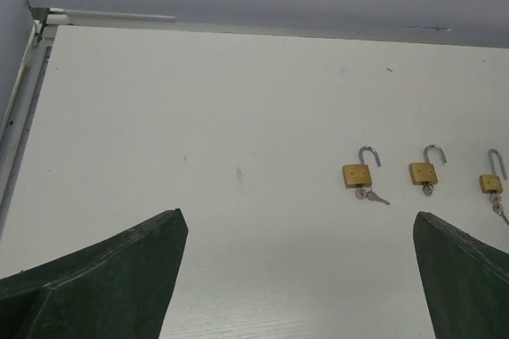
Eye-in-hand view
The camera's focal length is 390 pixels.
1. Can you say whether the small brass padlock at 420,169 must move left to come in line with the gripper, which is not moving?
Yep
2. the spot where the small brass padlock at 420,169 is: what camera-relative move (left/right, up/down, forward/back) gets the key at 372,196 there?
Right by 7.3 centimeters, up by 3.7 centimeters, forward by 2.8 centimeters
